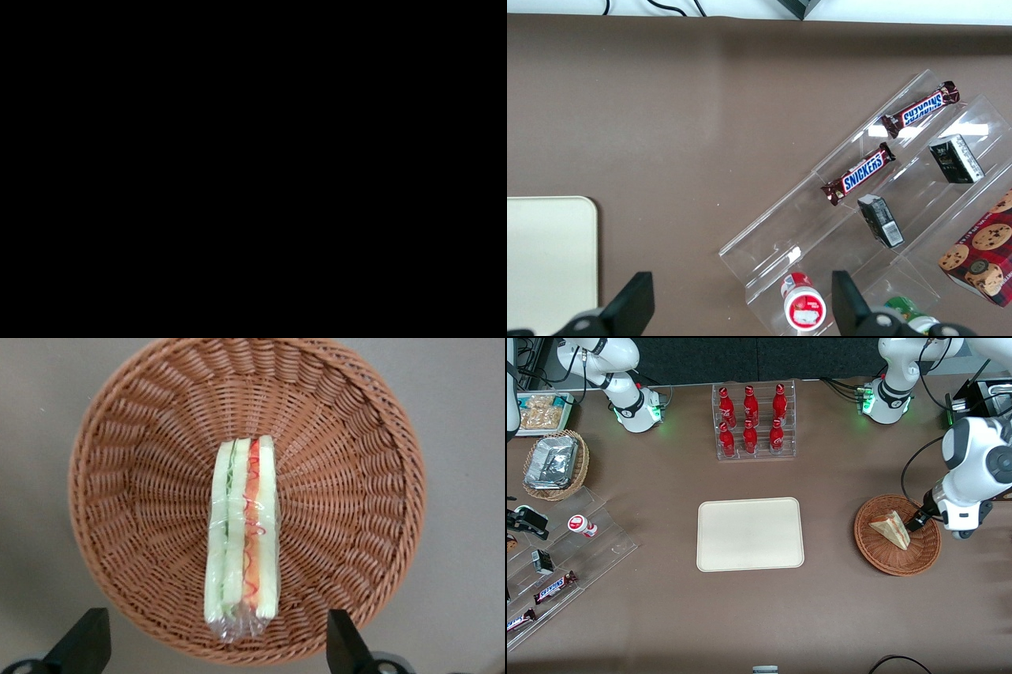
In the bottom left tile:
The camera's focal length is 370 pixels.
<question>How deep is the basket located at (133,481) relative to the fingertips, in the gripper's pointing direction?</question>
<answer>19.6 centimeters more.</answer>
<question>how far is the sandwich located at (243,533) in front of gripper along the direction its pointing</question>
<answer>11.1 centimeters ahead.</answer>
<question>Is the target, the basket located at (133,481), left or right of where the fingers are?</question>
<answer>Hmm, left.</answer>
